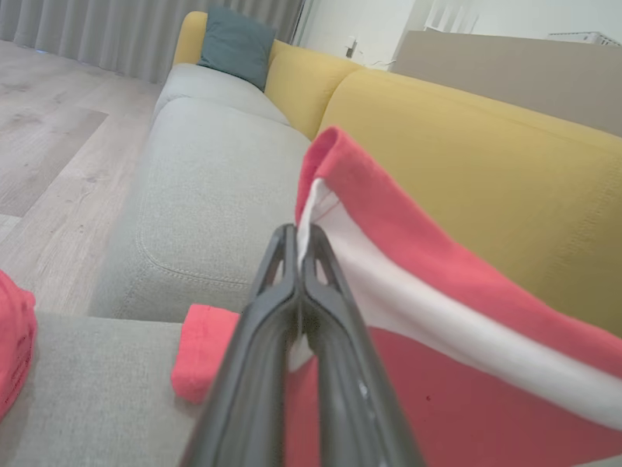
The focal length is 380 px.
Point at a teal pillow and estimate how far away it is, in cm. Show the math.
Location: (236, 47)
Edges: (205, 33), (268, 59)
Size in the image = sqrt((268 - 205)^2 + (59 - 33)^2) = 68 px
True size: about 43.7 cm
Distance = focal length * true size / size in the image = 380 * 43.7 / 68 = 244.2 cm
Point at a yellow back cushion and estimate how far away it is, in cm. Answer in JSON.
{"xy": [561, 201], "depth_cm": 58.0}
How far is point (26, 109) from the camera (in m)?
1.723
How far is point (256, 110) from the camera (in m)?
1.597
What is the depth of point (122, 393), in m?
0.252
